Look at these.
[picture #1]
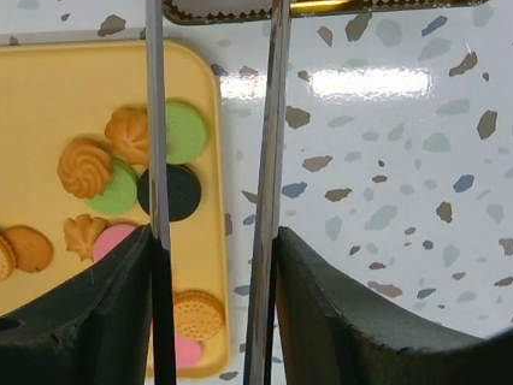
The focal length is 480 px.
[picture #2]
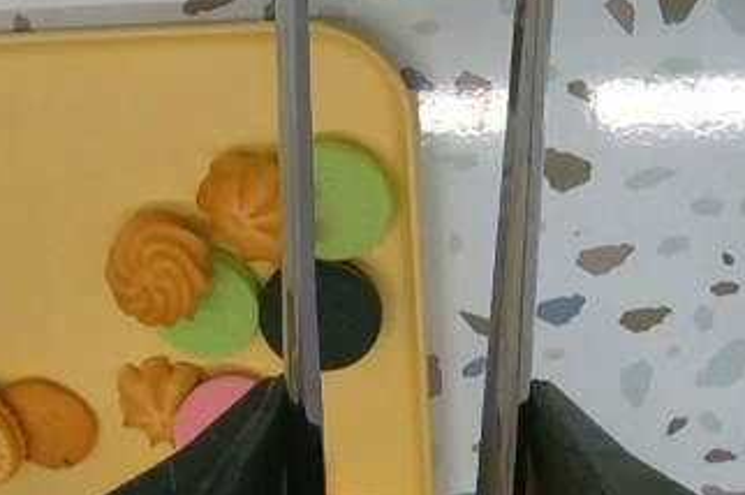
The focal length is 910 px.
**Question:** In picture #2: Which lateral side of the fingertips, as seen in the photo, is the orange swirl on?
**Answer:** Left.

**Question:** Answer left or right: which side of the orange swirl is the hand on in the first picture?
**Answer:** Right.

